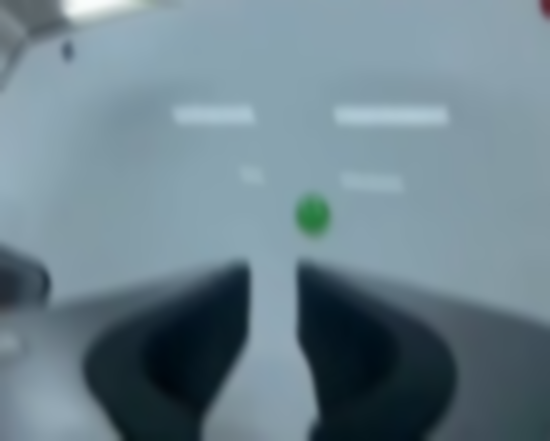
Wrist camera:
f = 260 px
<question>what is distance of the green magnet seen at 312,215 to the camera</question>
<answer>About 236 mm.</answer>
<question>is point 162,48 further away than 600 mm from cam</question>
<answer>No.</answer>
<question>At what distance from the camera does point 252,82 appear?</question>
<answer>About 270 mm.</answer>
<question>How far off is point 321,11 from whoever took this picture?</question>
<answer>About 267 mm.</answer>
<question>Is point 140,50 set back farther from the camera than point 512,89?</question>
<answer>Yes.</answer>
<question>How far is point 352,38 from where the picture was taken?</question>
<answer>About 253 mm.</answer>
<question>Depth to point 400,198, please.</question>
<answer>About 225 mm.</answer>
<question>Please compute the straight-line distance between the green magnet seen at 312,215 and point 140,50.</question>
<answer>About 353 mm.</answer>
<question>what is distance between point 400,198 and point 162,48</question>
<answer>About 365 mm.</answer>
